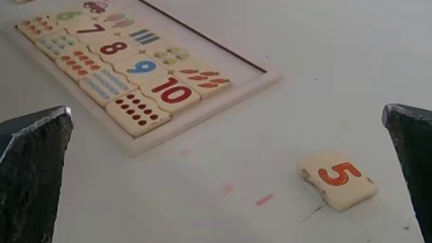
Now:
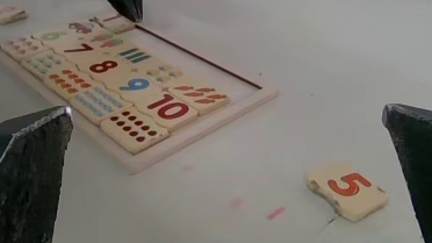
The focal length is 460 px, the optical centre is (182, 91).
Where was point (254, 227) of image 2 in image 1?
[243, 213]
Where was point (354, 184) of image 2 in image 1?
[344, 173]
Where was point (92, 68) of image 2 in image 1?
[102, 49]
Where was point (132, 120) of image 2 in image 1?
[136, 103]
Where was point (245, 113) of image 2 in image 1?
[247, 98]
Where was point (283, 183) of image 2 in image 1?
[276, 170]
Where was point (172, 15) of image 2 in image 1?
out of view
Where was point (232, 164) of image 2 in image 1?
[229, 150]
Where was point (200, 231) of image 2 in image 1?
[190, 215]
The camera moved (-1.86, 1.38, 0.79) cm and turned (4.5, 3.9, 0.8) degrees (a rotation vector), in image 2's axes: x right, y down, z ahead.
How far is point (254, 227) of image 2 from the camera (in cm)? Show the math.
In image 1: (243, 213)
Lens distortion: small
With the camera's turn undone = (243, 213) rotated by (-4.5, -3.9, -0.8) degrees = (214, 251)
Shift in x = 214 - 254 = -40 px
Pixels from centre = 214 - 182 = 32 px
Depth = (focal length * move right - pixels from centre * move ahead) / shift = (460 * (-1.86) - 32 * 0.79) / (-40) = (-855.6 - 25.28) / (-40) = -880.88 / (-40) = 22.0 cm
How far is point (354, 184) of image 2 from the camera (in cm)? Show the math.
In image 1: (344, 173)
Lens distortion: small
With the camera's turn undone = (344, 173) rotated by (-4.5, -3.9, -0.8) degrees = (313, 207)
Shift in x = 313 - 354 = -41 px
Pixels from centre = 313 - 182 = 131 px
Depth = (focal length * move right - pixels from centre * move ahead) / shift = (460 * (-1.86) - 131 * 0.79) / (-41) = (-855.6 - 103.49) / (-41) = -959.09 / (-41) = 23.4 cm
